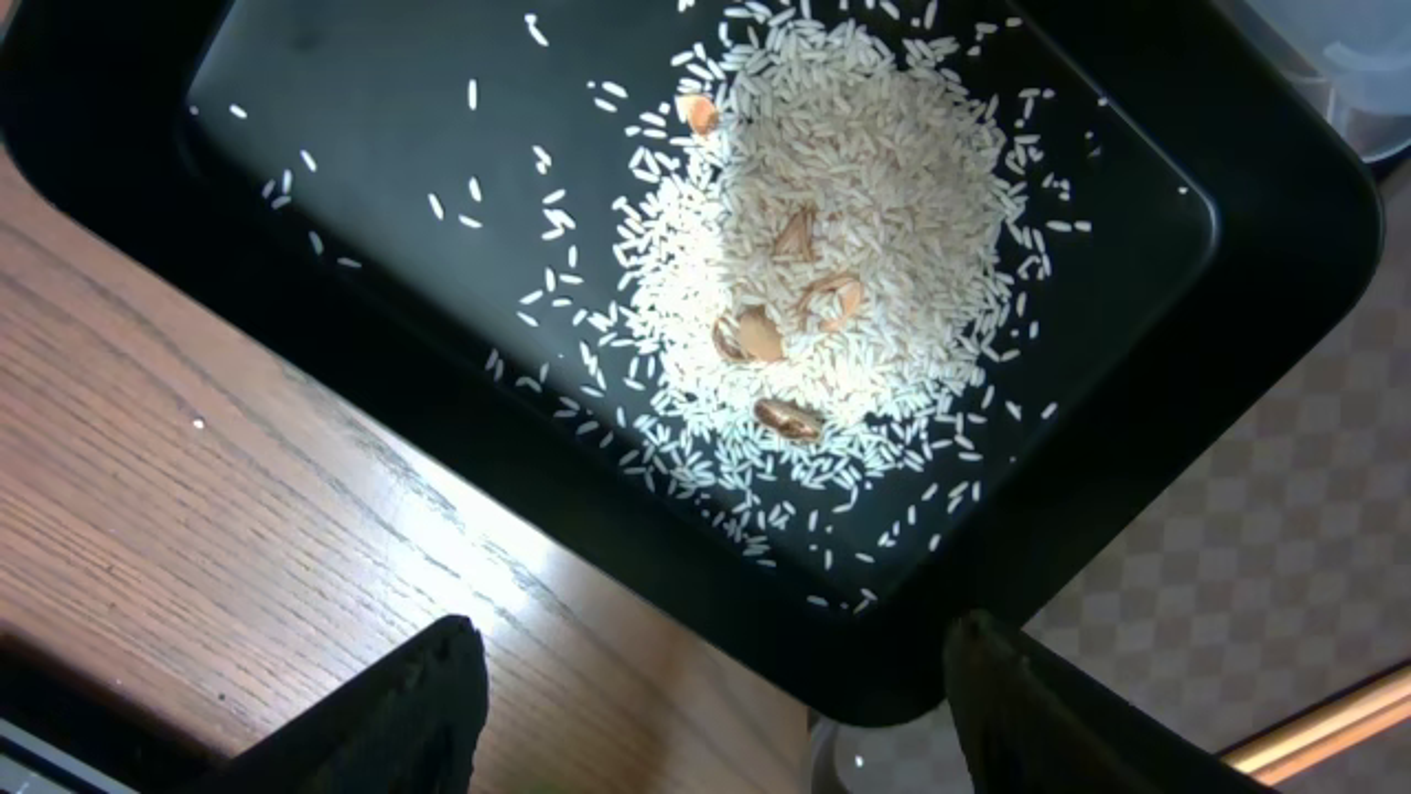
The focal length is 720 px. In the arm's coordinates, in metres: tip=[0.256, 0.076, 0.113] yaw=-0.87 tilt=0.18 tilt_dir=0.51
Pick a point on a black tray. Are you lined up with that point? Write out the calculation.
Black tray: at (1218, 274)
Spot straight below the gripper: (694, 399)
Error right in the picture: about 0.147 m
Error up in the picture: about 0.039 m
Picture right, in the arm's axes = (cos(yaw), sin(yaw)) = (cos(-0.87), sin(-0.87)) = (0.645, -0.764)
Picture up, in the arm's axes = (-sin(yaw), cos(yaw)) = (0.764, 0.645)
Move = error right * picture right + error up * picture up = 0.147 * (0.645, -0.764) + 0.039 * (0.764, 0.645) = (0.125, -0.087) m
Target = tip + move = (0.256, 0.076) + (0.125, -0.087) = (0.381, -0.011) m
Distance to move = sqrt(0.125^2 + (-0.087)^2) = 0.152 m
Lined up (within 0.02 m)? 0.152 >= 0.02, so no
